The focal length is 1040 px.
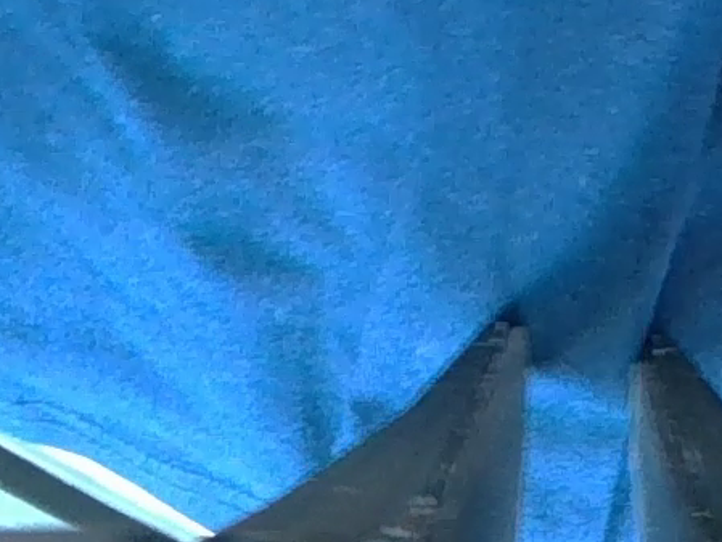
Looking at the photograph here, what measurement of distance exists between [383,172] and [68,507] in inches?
7.01

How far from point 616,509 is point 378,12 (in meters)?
0.088

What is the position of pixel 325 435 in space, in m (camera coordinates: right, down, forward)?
(-0.005, 0.029, 0.189)

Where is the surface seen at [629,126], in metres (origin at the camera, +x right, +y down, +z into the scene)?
(0.031, -0.017, 0.118)

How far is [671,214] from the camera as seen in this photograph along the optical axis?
0.405 feet

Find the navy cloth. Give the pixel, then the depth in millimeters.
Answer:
[288, 20], 138 millimeters

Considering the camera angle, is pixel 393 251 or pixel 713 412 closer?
pixel 713 412

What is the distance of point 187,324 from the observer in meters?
0.187

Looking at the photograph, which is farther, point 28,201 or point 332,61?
point 28,201

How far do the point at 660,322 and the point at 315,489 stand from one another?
6.4cm

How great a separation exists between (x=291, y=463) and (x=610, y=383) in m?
0.074

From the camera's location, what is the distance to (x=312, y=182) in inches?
6.09

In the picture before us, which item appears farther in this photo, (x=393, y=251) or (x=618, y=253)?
(x=393, y=251)

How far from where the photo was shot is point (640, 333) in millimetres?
135

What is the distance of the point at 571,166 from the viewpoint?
0.411 feet

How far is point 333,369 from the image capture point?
179 millimetres

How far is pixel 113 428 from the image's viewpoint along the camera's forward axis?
0.230 m

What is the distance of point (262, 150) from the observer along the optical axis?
15.5cm
